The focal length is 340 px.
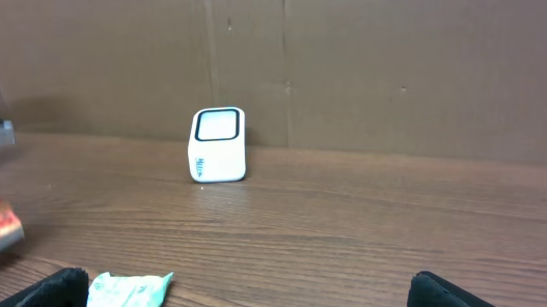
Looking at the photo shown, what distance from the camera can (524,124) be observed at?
53.9 centimetres

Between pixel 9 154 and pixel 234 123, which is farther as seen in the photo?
pixel 9 154

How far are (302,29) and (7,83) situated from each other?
756mm

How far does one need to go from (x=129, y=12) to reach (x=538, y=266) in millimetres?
724

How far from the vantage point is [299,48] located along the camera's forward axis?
1.903 ft

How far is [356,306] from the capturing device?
0.308m

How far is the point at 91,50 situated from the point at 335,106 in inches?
20.58

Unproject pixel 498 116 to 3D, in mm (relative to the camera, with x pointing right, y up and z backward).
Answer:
(346, 56, -544)

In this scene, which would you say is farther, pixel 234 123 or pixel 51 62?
pixel 51 62

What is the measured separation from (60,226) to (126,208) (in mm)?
87

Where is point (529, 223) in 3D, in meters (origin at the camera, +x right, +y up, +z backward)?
(0.302, -0.083, -0.414)

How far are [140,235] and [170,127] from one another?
0.351m

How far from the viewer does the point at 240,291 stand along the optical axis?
32.7 centimetres

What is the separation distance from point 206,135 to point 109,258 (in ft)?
0.781

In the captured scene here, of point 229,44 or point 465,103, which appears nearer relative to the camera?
point 465,103

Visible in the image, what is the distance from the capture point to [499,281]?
33.3 cm

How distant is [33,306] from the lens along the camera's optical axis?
0.068m

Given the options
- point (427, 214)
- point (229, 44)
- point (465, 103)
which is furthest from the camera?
point (229, 44)

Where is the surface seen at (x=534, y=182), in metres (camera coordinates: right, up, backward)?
(0.371, -0.041, -0.503)

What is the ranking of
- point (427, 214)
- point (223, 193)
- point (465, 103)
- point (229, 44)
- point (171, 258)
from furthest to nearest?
point (229, 44) > point (465, 103) > point (223, 193) > point (427, 214) > point (171, 258)

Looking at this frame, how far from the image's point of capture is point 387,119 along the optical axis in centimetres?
59.0

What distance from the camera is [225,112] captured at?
22.86 inches

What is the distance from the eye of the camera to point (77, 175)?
57.9cm
